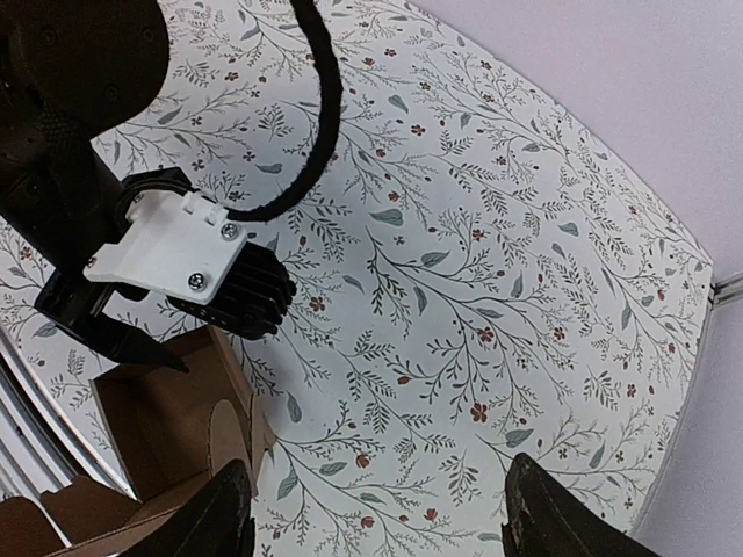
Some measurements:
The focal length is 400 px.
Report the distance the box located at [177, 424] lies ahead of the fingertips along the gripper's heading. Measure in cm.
Still 15.0 cm.

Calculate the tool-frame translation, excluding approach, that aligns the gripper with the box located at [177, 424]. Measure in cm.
Move 16.6 cm to the left and 14.8 cm down.

